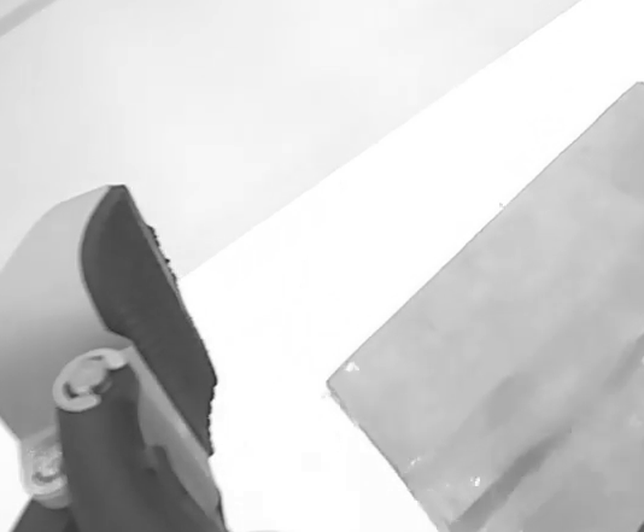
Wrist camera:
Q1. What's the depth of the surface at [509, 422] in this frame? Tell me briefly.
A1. Close to 12.7 inches.

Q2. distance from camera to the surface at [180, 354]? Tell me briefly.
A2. Maybe 4.5 inches.

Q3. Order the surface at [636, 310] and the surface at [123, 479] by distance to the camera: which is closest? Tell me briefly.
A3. The surface at [123, 479], it seems.

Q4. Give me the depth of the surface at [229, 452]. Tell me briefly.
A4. It's roughly 22.0 inches from the lens.

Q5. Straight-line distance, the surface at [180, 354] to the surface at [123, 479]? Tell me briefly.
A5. Approximately 1.4 inches.

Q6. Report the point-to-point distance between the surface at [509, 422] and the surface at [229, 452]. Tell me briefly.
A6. ~12.2 inches

